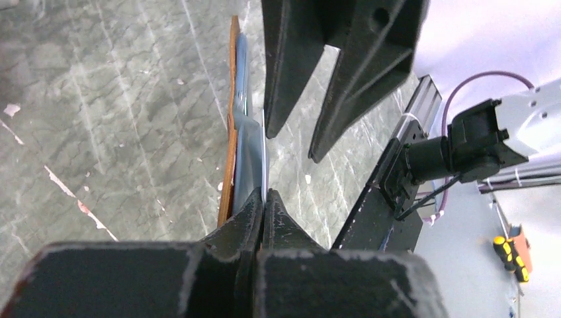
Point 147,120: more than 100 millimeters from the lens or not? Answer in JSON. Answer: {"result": true}
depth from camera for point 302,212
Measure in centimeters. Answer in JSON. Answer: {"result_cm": 29.6}
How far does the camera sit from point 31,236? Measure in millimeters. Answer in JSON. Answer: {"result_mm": 160}
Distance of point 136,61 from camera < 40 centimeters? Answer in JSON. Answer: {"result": true}
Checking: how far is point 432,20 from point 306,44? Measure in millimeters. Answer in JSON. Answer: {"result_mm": 547}
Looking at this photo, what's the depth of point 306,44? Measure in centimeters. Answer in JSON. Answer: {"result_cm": 16.9}
